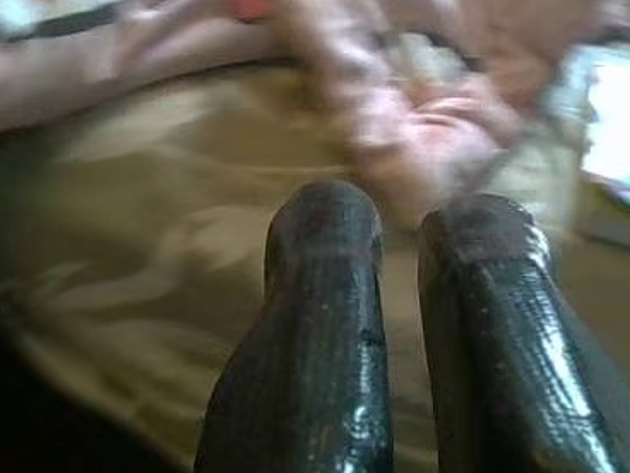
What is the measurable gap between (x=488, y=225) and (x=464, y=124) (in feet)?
0.950

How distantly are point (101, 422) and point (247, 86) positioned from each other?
276 mm

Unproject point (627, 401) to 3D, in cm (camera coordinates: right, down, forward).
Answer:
(2.7, 1.4, 6.0)

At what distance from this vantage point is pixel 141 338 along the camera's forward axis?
0.420m

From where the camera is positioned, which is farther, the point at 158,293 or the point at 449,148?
the point at 158,293

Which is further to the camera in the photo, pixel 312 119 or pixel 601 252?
pixel 312 119

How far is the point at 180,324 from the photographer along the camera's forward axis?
1.310 feet

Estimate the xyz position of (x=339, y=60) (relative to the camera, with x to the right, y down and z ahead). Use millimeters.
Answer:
(13, -91, 355)

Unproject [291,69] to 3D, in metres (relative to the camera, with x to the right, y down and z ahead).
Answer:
(-0.014, -0.100, 0.410)

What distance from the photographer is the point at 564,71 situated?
400 mm

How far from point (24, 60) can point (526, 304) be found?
13.22 inches

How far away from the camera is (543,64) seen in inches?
15.47

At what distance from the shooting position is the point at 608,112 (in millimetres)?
387

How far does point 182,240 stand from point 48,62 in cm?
11.2

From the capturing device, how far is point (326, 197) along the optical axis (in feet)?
0.302

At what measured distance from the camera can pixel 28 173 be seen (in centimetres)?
38.4

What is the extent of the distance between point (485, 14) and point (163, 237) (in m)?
0.228

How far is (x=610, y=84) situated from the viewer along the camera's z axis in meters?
0.410

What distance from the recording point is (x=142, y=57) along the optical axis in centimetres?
37.7

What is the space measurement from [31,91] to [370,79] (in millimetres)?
171
